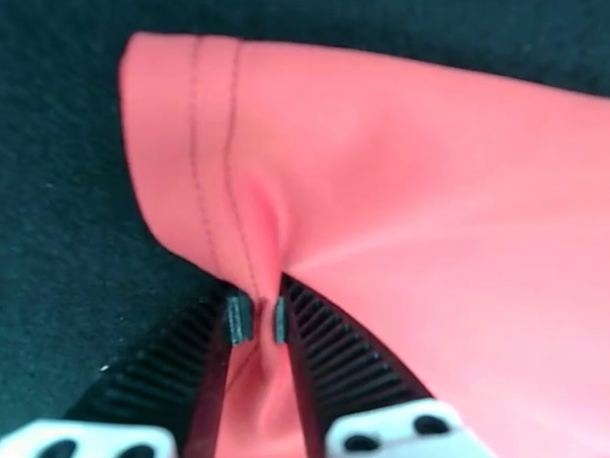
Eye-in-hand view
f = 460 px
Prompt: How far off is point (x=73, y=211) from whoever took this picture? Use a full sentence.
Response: Seen from the camera, point (x=73, y=211) lies at a depth of 12.0 cm.

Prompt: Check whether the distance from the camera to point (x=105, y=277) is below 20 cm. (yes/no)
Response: Yes

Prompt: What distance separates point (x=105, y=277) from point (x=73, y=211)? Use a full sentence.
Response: A string stretched from point (x=105, y=277) to point (x=73, y=211) would measure 2.2 cm.

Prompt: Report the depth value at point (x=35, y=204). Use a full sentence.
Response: From the viewpoint of this photo, point (x=35, y=204) is 11.8 cm away.

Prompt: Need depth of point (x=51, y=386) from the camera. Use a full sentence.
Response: Measured from the camera, point (x=51, y=386) is 14.9 cm away.

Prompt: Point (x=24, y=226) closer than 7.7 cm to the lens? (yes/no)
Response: No

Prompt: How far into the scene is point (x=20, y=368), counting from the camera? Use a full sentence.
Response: Point (x=20, y=368) appears at a camera distance of 14.4 cm.

